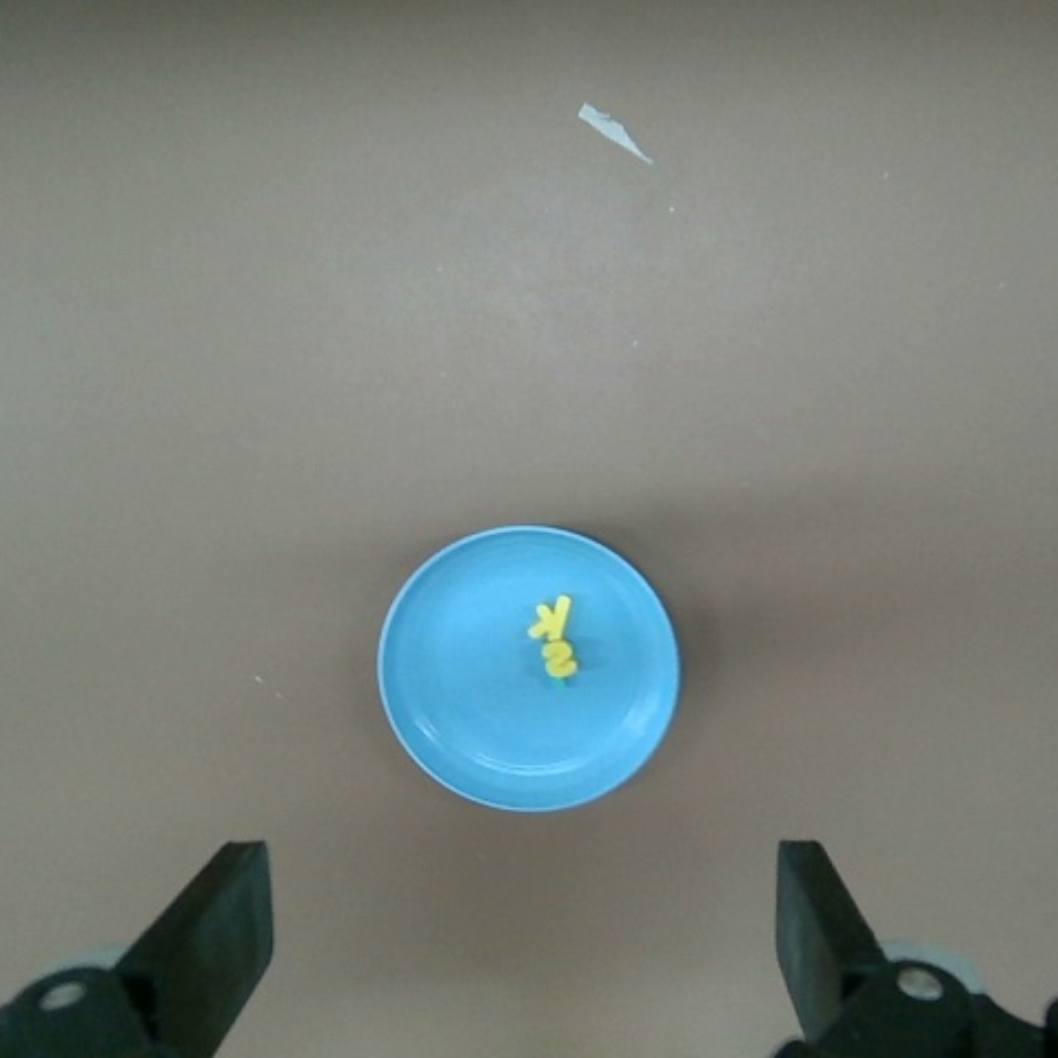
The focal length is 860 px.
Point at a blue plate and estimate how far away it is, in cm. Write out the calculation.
Pixel: (513, 737)
Edges: (380, 668), (677, 668)
Span in pixels = 677 - 380 = 297 px
Actual span ≈ 19.6 cm
Depth = focal length × actual span / span in pixels = 860 × 19.6 / 297 = 56.8 cm
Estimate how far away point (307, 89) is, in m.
0.525
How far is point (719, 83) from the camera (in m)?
0.524
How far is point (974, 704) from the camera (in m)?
0.595
